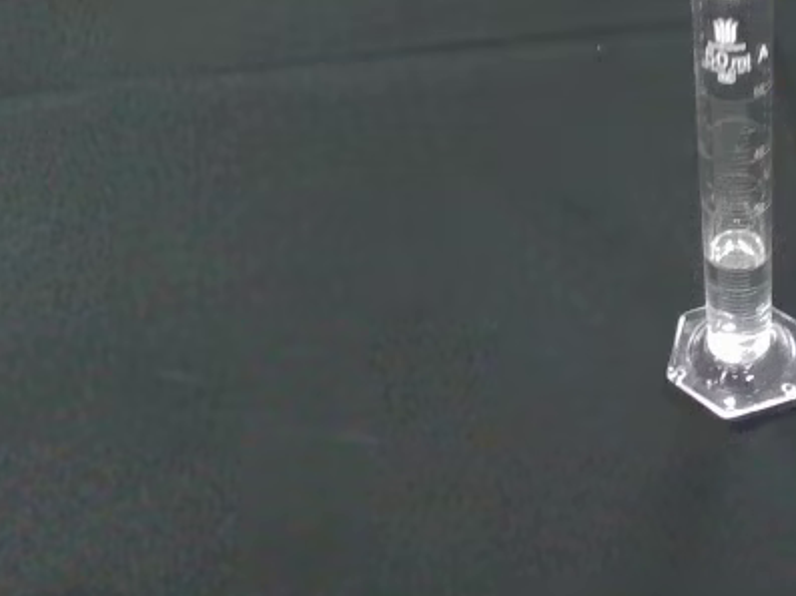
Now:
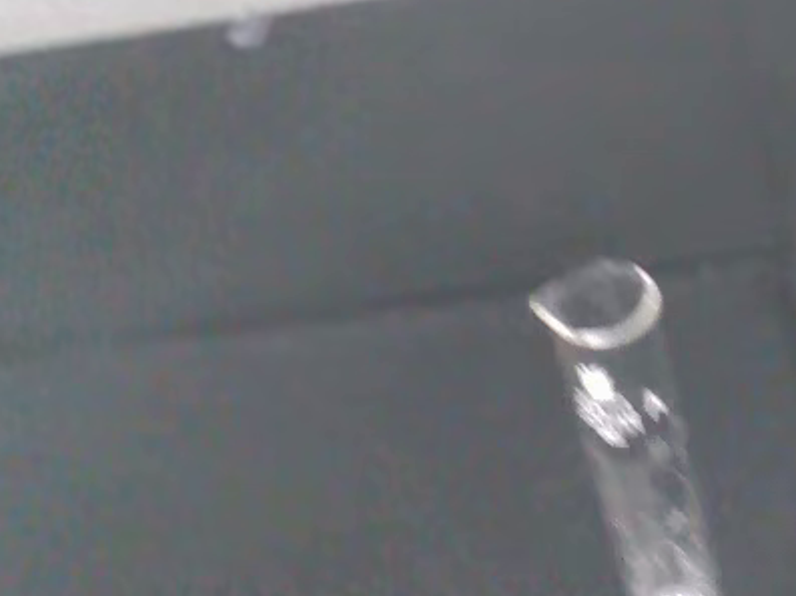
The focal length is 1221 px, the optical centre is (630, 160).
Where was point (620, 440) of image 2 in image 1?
[732, 78]
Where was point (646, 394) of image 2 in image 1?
[759, 45]
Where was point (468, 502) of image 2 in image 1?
[514, 204]
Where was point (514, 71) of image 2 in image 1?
out of view
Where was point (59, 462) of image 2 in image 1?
[128, 173]
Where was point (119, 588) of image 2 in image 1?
[209, 269]
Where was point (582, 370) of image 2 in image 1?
[714, 21]
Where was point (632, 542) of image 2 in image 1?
[720, 177]
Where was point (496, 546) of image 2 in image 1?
[544, 236]
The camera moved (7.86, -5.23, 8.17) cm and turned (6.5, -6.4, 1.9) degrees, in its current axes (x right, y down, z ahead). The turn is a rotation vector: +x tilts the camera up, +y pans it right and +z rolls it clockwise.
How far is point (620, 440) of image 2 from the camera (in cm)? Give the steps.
Same point in image 1: (732, 78)
Lens distortion: small
Corrected for the turn = (732, 78) rotated by (-6.5, 6.4, -1.9) degrees = (871, 211)
Shift in x = 871 - 620 = 251 px
Pixels from centre = 871 - 630 = 241 px
Depth = (focal length * move right - pixels from centre * move ahead) / shift = (1221 * 7.86 - 241 * 8.17) / 251 = (9597.06 - 1968.97) / 251 = 7628.09 / 251 = 30.4 cm
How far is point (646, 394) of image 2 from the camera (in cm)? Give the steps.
Same point in image 1: (759, 45)
Lens distortion: small
Corrected for the turn = (759, 45) rotated by (-6.5, 6.4, -1.9) degrees = (897, 177)
Shift in x = 897 - 646 = 251 px
Pixels from centre = 897 - 630 = 267 px
Depth = (focal length * move right - pixels from centre * move ahead) / shift = (1221 * 7.86 - 267 * 8.17) / 251 = (9597.06 - 2181.39) / 251 = 7415.67 / 251 = 29.5 cm
